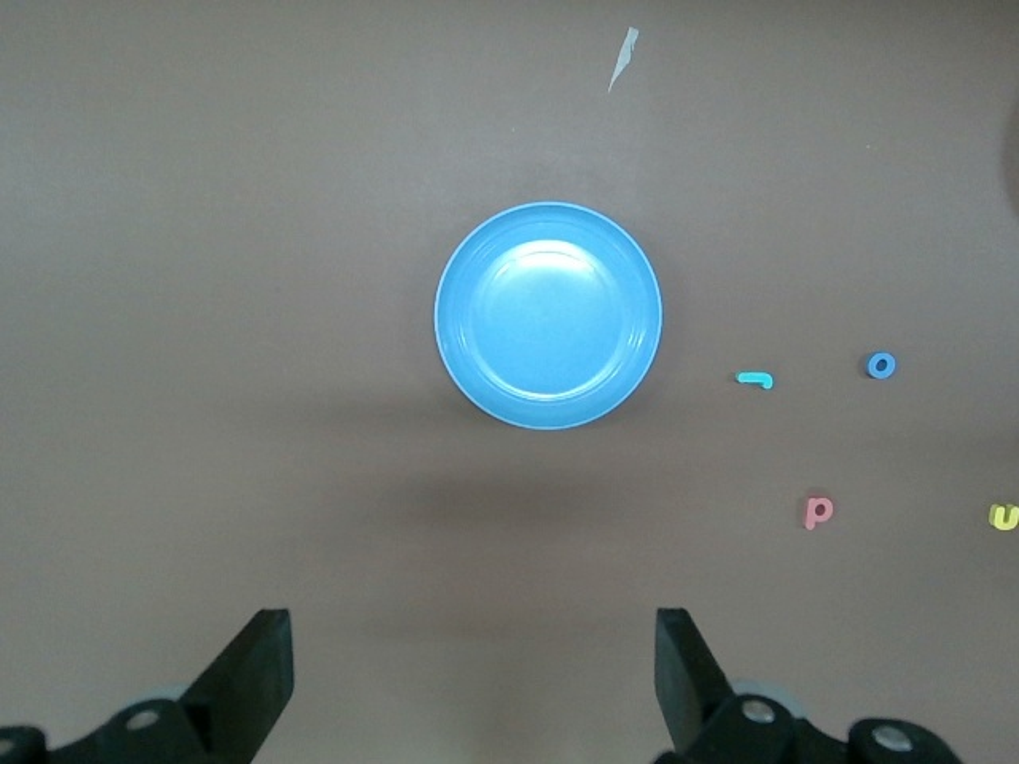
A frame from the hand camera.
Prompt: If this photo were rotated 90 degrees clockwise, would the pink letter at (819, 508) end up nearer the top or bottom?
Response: bottom

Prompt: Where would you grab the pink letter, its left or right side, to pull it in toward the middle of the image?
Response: left

